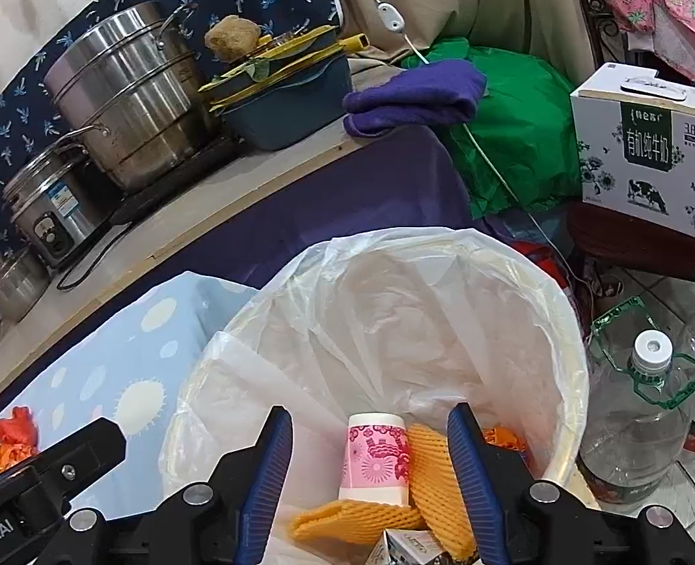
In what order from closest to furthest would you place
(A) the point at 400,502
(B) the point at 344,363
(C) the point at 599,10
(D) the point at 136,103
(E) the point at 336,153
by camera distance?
(A) the point at 400,502
(B) the point at 344,363
(E) the point at 336,153
(D) the point at 136,103
(C) the point at 599,10

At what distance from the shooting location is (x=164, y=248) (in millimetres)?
498

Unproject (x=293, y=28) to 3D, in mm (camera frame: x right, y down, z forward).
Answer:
(-130, -582, 787)

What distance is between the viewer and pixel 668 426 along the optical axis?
1.656ft

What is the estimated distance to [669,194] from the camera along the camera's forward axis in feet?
1.59

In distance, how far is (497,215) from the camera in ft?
2.30

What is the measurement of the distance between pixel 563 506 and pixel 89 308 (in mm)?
614

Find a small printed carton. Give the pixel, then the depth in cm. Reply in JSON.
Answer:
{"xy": [405, 560], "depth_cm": 23.3}

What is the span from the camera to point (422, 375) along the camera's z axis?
347 mm

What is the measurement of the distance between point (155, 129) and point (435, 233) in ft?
1.90

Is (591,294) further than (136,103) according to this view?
Yes

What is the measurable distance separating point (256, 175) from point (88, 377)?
34.1cm

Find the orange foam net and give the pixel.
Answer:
(435, 488)

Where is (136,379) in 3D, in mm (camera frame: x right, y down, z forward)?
(-209, 90, 350)

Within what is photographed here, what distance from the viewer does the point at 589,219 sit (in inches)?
25.18

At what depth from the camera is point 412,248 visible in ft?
0.87

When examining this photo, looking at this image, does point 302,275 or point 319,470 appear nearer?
point 302,275

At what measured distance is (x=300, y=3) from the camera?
74.9 centimetres

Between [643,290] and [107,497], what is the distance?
1.30m
